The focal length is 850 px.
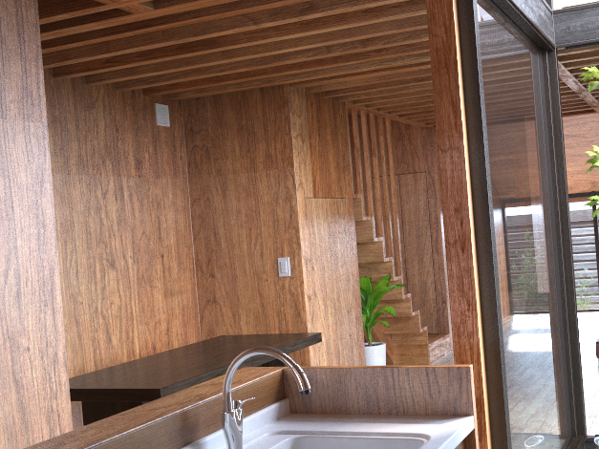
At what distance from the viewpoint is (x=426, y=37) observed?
4438mm

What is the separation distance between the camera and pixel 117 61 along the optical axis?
4.61m

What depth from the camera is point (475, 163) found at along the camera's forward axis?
304 cm

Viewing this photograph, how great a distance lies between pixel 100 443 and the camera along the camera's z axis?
68.0 inches

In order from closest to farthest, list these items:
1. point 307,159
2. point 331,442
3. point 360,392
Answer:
point 331,442
point 360,392
point 307,159

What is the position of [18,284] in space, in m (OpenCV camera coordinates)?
(-0.88, 0.19, 2.71)

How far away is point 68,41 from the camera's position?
4.04 metres

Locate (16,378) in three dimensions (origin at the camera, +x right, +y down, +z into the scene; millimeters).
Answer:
(-878, 480, 2671)

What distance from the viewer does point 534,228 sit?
422 cm

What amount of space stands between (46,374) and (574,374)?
10.5 feet

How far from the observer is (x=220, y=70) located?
4981 millimetres

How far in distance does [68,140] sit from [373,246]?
2.97 meters

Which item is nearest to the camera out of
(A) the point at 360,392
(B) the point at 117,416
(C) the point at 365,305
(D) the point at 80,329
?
(B) the point at 117,416

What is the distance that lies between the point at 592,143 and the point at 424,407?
840 centimetres

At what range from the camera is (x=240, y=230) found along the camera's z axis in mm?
5779

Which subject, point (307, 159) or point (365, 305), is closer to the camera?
point (307, 159)

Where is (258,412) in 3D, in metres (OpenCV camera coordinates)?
(-0.11, 0.51, 2.30)

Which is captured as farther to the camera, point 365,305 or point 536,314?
point 365,305

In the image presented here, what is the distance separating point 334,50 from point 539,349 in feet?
6.35

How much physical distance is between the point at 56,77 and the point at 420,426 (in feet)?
11.1

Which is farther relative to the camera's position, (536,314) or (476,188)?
(536,314)

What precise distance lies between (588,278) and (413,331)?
13.6 ft

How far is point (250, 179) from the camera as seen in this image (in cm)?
573
